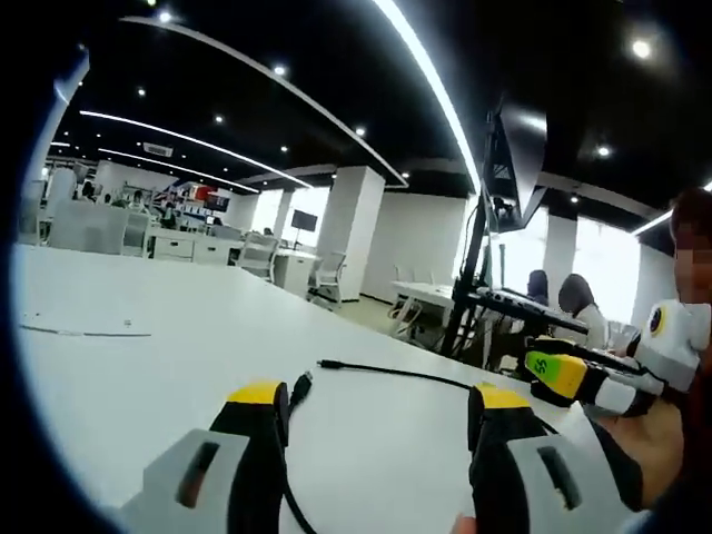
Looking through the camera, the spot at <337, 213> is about 429cm away.
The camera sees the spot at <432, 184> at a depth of 468cm.
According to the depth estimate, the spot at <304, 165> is 500cm from the camera.
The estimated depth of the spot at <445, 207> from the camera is 469cm.
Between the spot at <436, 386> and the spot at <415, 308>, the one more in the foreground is the spot at <436, 386>.
